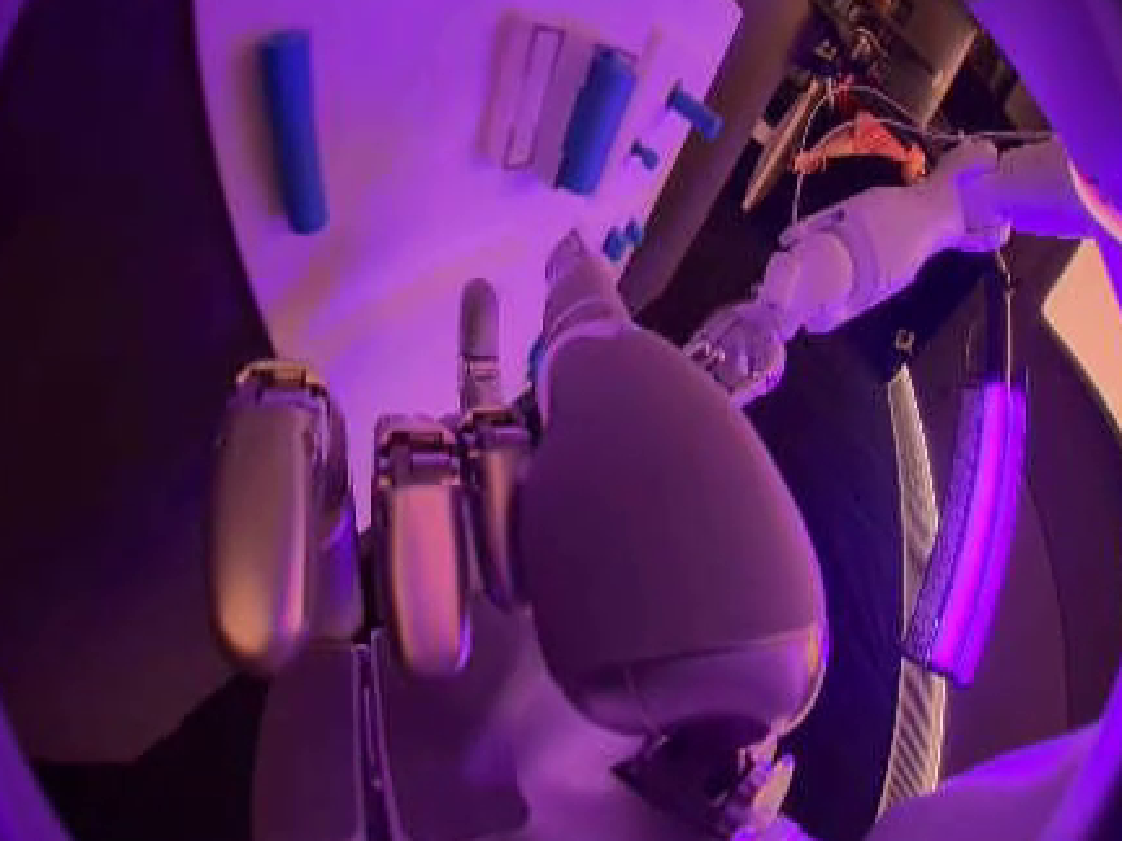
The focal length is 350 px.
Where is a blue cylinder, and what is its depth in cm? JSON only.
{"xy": [603, 97], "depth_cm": 13.9}
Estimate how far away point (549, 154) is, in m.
0.161
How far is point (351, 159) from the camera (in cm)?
10.1
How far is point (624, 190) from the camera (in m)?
0.281
